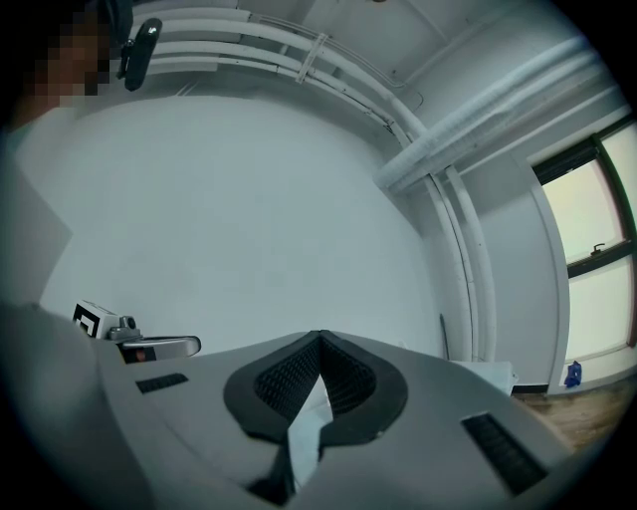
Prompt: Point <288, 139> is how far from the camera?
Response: 81.6 centimeters

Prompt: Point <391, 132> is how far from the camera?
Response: 117.7 centimeters

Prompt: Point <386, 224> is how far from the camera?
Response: 101.1 centimeters

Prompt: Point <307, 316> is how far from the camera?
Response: 58.8 centimeters

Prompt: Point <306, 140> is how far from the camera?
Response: 88.9 centimeters

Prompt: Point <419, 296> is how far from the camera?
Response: 98.5 centimeters

